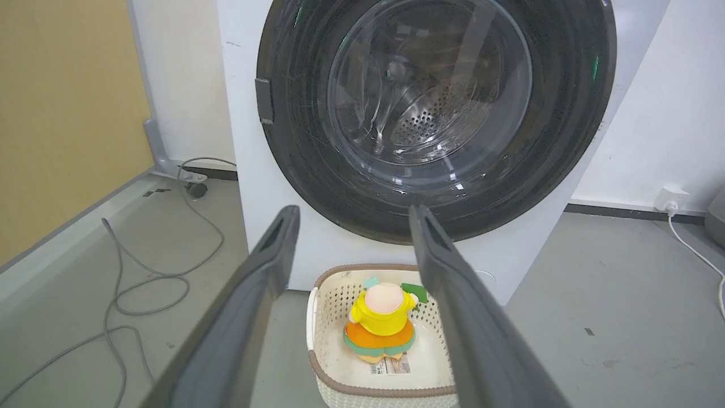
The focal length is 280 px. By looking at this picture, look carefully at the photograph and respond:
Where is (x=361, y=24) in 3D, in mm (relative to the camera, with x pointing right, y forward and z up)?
(1, 387, 245)

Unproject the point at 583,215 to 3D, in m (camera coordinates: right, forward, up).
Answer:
(0.926, 1.119, -0.073)

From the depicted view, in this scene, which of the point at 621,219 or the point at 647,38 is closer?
the point at 647,38

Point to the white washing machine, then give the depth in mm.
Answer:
[243, 169], 490 mm

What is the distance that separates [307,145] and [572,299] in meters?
0.818

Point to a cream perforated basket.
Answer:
(318, 317)

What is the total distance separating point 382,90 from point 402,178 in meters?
0.162

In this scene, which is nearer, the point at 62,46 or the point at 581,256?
the point at 62,46

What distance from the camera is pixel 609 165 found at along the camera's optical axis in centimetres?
102.3

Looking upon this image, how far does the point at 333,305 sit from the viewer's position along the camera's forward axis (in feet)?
1.939

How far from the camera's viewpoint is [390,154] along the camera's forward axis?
20.21 inches

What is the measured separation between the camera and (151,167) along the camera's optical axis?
0.995 m

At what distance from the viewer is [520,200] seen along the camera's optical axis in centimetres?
46.0

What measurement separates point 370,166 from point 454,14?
26.5cm

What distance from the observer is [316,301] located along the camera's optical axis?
0.505m

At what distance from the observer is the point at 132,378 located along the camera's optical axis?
1.623ft

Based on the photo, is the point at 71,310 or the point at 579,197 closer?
the point at 71,310

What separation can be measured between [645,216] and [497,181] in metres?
1.198

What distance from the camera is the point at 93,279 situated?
2.217ft
